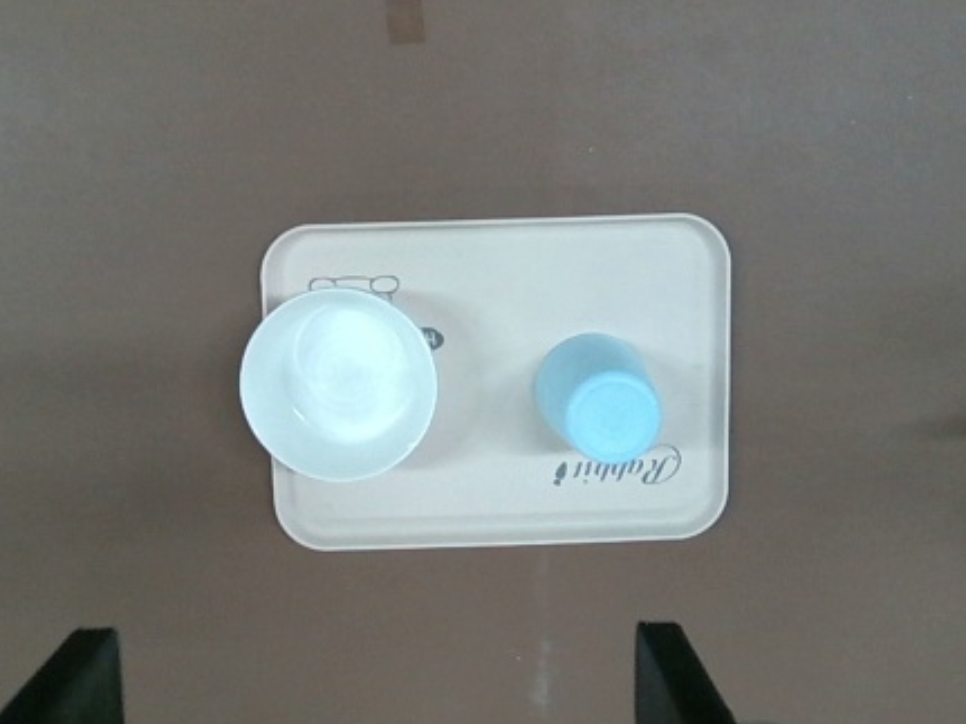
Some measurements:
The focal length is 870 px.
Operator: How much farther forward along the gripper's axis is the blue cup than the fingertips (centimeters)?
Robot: 33.5
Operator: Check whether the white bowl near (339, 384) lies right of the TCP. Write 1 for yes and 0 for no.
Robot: 0
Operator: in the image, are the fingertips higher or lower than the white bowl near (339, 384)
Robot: lower
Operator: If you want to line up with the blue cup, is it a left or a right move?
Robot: right
